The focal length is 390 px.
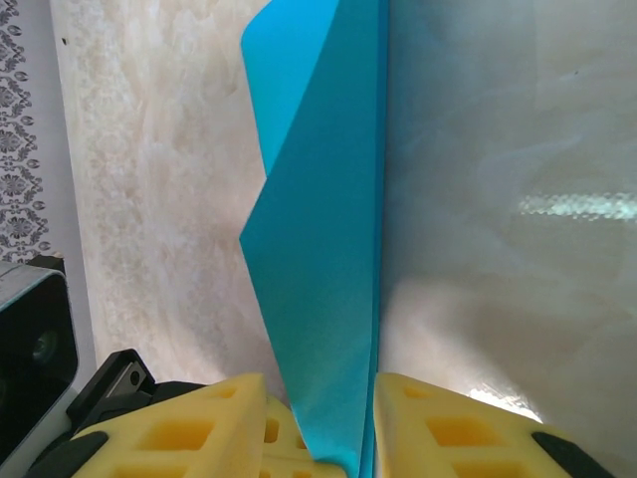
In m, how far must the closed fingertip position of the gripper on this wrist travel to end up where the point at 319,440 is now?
0.039

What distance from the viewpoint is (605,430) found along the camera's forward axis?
80 millimetres

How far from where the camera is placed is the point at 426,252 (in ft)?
0.356

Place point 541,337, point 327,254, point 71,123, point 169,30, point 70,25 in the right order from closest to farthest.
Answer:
point 541,337, point 327,254, point 169,30, point 70,25, point 71,123

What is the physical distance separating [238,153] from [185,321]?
133 millimetres

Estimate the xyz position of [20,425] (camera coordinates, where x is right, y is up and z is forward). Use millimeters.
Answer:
(-74, -45, 96)

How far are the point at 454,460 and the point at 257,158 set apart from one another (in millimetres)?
139

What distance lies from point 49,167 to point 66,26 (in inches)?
7.80

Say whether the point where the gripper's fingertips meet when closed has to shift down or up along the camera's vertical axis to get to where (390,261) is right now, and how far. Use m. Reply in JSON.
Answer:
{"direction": "up", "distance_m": 0.030}

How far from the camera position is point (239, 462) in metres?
0.067

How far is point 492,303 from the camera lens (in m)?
0.096

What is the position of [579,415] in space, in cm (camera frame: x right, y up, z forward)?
(5.6, -3.7, 8.3)

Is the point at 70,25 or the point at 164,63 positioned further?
the point at 70,25

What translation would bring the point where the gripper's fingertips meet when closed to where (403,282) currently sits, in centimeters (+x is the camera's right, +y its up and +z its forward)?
(2.4, 2.4, 2.2)

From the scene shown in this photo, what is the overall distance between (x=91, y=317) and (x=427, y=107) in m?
0.634

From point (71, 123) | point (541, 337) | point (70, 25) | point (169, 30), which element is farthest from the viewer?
point (71, 123)

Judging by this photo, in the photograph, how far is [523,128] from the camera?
0.086m

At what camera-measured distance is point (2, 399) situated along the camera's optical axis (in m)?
0.090

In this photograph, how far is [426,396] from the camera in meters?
0.076

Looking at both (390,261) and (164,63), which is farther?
(164,63)

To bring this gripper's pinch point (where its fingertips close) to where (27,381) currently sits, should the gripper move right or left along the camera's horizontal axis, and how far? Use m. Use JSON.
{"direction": "left", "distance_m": 0.074}

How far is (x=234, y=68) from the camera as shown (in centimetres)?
17.4

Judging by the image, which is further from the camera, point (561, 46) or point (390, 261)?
point (390, 261)

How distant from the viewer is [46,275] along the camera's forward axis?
0.328 feet

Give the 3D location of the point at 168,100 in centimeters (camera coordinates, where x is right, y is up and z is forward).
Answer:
(-9.1, 8.7, 23.6)

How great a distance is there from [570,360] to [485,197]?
0.133ft

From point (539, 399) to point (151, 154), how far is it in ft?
0.877
